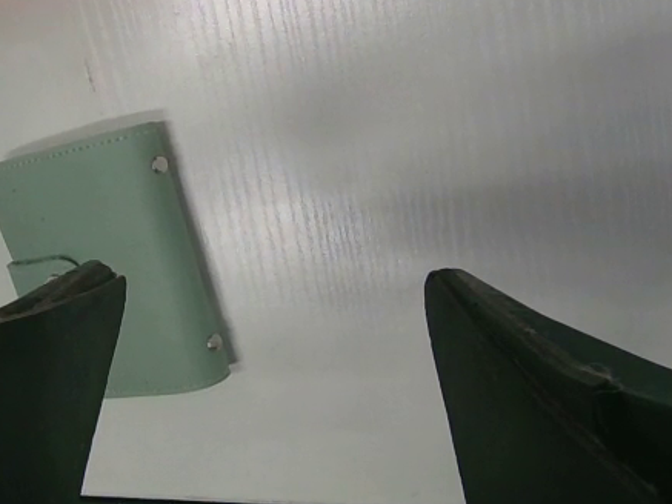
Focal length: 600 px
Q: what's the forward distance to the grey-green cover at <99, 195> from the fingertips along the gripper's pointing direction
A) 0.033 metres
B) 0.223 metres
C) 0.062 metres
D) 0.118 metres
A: C) 0.062 metres
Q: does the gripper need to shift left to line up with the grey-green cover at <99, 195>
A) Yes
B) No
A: A) Yes
